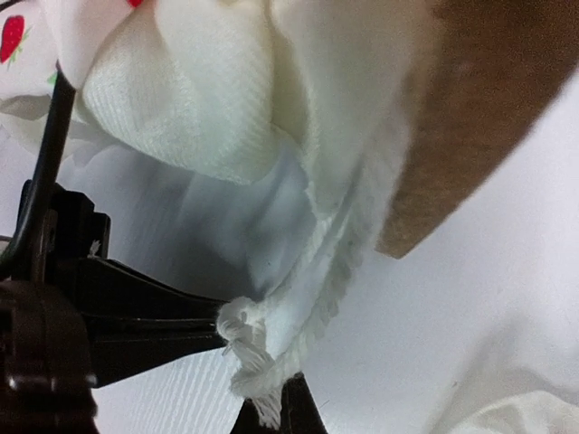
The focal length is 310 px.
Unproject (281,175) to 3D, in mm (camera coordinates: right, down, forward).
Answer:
(-1, -23, 167)

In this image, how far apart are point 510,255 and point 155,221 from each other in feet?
0.66

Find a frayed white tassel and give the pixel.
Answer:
(249, 352)

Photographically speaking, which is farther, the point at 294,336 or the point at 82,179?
the point at 82,179

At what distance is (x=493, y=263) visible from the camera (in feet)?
0.42

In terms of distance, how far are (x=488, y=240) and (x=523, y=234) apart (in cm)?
2.2

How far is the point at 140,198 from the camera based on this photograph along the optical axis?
0.618ft

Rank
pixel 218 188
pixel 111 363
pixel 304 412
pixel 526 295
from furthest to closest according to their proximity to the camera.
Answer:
pixel 218 188 → pixel 526 295 → pixel 111 363 → pixel 304 412

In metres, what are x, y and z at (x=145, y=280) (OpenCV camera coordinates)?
(-0.053, 0.024, 0.111)

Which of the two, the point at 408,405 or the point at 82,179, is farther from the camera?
the point at 82,179

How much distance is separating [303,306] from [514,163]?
0.451 ft

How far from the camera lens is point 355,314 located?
0.14 metres

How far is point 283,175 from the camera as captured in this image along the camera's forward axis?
16.7 cm

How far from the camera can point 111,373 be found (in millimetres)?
96

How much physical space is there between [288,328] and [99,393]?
0.474 ft

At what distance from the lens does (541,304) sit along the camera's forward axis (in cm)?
11.6

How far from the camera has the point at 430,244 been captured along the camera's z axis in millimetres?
140

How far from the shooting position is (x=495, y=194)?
0.447ft
